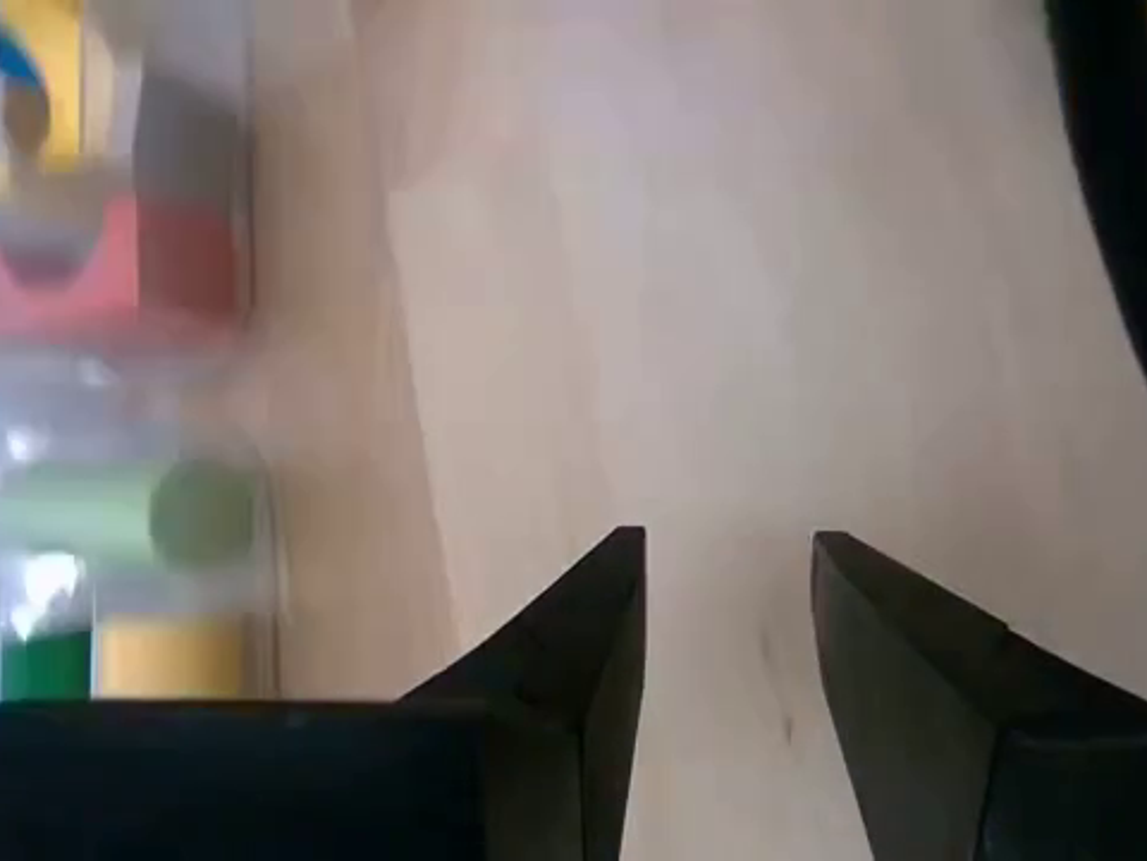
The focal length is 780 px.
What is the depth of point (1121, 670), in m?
0.139
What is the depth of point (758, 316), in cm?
17.2
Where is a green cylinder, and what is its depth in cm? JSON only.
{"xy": [137, 515], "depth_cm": 19.6}
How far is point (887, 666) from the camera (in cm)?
8.0
